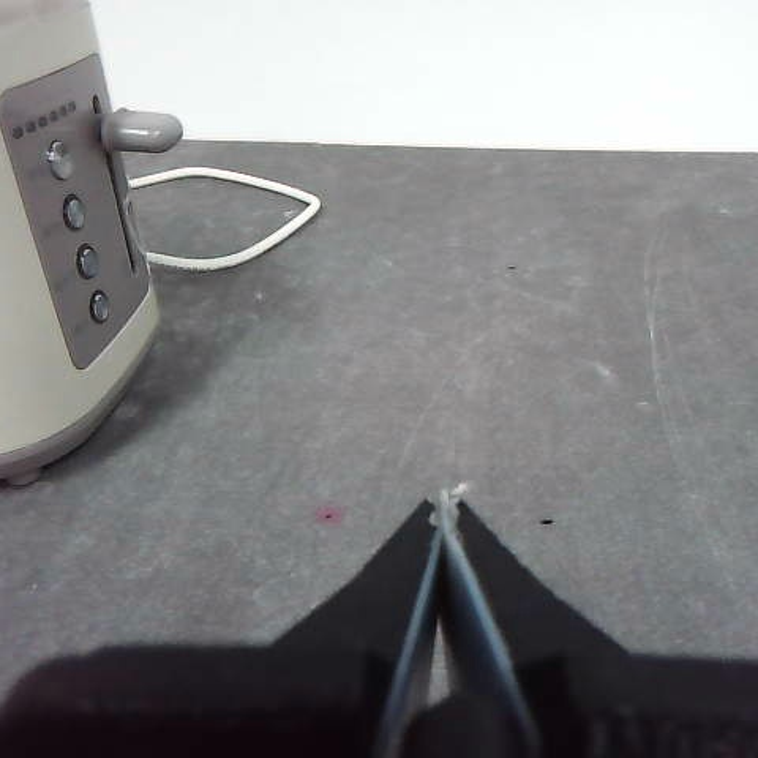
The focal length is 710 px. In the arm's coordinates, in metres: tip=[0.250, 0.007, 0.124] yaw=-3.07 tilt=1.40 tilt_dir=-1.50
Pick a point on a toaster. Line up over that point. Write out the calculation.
Toaster: pixel (43, 277)
Spot straight below the gripper: below the picture
Gap right in the picture ≈ -0.151 m
Gap up in the picture ≈ 0.144 m
Picture right, in the arm's axes = (cos(yaw), sin(yaw)) = (cos(-3.07), sin(-3.07)) = (-0.997, -0.072)
Picture up, in the arm's axes = (-sin(yaw), cos(yaw)) = (0.072, -0.997)
Move = gap right × picture right + gap up × picture up = -0.151 × (-0.997, -0.072) + 0.144 × (0.072, -0.997) = (0.161, -0.133) m
New position = tip + move = (0.250, 0.007) + (0.161, -0.133) = (0.411, -0.126) m
Length of the move = √(0.161² + (-0.133)²) = 0.209 m
Lined up before moving (within 0.02 m)? 0.209 ≥ 0.02, so no
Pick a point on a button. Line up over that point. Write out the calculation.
Button: pixel (100, 300)
Spot straight below the gripper: below the picture
Gap right in the picture ≈ -0.147 m
Gap up in the picture ≈ 0.173 m
Picture right, in the arm's axes = (cos(yaw), sin(yaw)) = (cos(-3.07), sin(-3.07)) = (-0.997, -0.072)
Picture up, in the arm's axes = (-sin(yaw), cos(yaw)) = (0.072, -0.997)
Move = gap right × picture right + gap up × picture up = -0.147 × (-0.997, -0.072) + 0.173 × (0.072, -0.997) = (0.159, -0.162) m
New position = tip + move = (0.250, 0.007) + (0.159, -0.162) = (0.409, -0.155) m
Length of the move = √(0.159² + (-0.162)²) = 0.227 m
Lined up before moving (within 0.02 m)? 0.227 ≥ 0.02, so no
